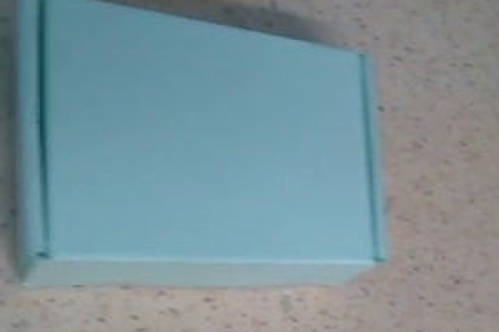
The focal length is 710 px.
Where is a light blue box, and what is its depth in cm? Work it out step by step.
Location: (197, 154)
Edges: (18, 138), (376, 138)
Size in pixels = 376 - 18 = 358 px
Physical size ≈ 15.4 cm
Distance from the camera = focal length × physical size / size in pixels = 710 × 15.4 / 358 = 30.5 cm
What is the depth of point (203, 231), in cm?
27.9
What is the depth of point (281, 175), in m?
0.301
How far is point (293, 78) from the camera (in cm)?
31.0
